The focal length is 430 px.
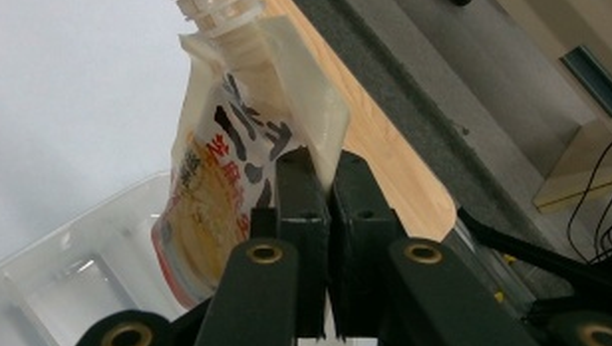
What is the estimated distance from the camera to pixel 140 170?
29.5 centimetres

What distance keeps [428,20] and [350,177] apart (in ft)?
5.43

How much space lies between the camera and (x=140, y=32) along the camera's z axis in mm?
335

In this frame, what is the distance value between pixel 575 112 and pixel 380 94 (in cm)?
98.6

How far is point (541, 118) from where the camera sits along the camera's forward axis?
66.17 inches

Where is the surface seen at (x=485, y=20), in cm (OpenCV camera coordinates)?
(72.7, -61.8, 177.0)

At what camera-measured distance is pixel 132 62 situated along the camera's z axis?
323 mm

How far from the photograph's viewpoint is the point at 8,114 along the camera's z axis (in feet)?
0.88

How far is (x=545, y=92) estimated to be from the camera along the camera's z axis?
1.76 m

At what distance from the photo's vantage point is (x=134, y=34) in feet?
1.09

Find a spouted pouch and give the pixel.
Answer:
[227, 162]

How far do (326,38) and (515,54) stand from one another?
0.90 metres

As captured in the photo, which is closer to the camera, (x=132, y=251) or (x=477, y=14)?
(x=132, y=251)

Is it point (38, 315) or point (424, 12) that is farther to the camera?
point (424, 12)

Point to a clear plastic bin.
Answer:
[26,315]

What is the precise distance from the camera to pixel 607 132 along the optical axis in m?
1.59

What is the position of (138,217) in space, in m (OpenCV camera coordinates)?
(-0.111, 0.029, 0.278)

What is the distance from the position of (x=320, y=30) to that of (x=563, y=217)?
1.03m

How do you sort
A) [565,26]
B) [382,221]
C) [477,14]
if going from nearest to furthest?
1. [382,221]
2. [565,26]
3. [477,14]
